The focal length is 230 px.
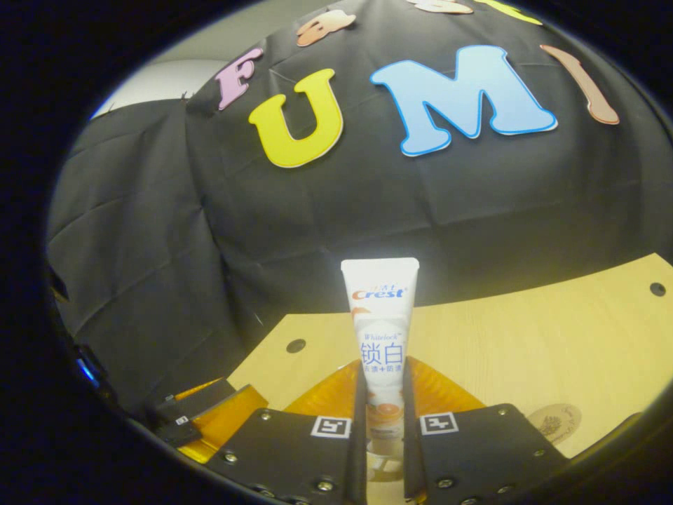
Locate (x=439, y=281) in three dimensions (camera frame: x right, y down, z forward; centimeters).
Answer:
(25.4, 8.2, 51.1)

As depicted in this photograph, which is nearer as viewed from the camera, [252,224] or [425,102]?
[425,102]

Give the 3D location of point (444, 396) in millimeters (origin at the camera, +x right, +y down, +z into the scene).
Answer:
(47, 79, 78)

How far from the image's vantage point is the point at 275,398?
33.8 cm

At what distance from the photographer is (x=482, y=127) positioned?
319 millimetres

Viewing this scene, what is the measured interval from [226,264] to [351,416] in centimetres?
81.8

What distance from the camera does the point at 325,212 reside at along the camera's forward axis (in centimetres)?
59.9

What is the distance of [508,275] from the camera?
404 millimetres

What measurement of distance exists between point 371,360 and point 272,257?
0.614m

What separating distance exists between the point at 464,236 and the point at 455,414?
46.4 centimetres

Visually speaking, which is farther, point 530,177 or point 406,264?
point 530,177

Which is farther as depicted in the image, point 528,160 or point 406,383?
point 528,160

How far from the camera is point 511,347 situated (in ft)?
0.825

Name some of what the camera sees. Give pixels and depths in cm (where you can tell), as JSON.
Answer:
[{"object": "coaster", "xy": [554, 422]}, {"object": "toothpaste", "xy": [381, 337], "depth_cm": 11.0}]

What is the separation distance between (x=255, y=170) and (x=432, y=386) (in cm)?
70.8

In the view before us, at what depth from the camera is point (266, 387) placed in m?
0.379

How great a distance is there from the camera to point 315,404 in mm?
85

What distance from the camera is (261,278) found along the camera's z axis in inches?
28.63
